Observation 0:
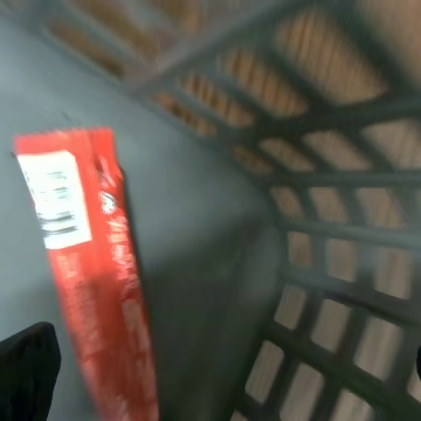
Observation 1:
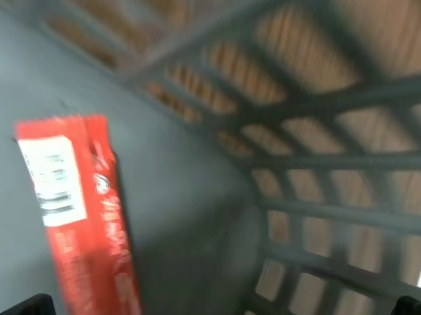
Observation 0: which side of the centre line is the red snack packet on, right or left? Left
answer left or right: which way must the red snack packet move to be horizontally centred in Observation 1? Right
